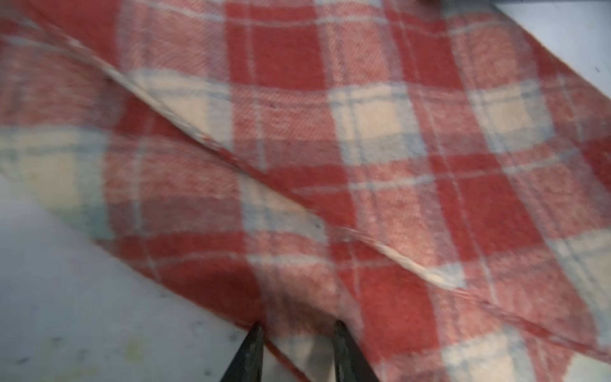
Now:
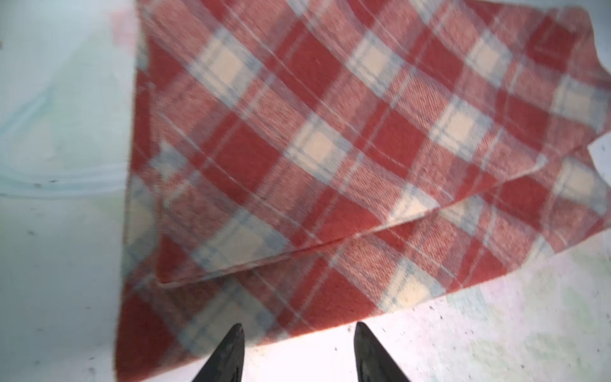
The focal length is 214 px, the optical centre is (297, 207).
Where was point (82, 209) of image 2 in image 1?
out of view
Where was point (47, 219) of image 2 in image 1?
out of view
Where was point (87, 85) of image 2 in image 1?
out of view
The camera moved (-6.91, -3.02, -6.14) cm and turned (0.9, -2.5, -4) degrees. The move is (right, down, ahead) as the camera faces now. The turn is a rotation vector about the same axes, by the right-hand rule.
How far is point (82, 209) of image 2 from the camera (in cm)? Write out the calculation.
Match in image 1: out of view, so can't triangulate
Depth ~ 14.4 cm
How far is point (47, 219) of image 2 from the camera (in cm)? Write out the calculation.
Match in image 1: out of view, so can't triangulate
Depth ~ 13.9 cm
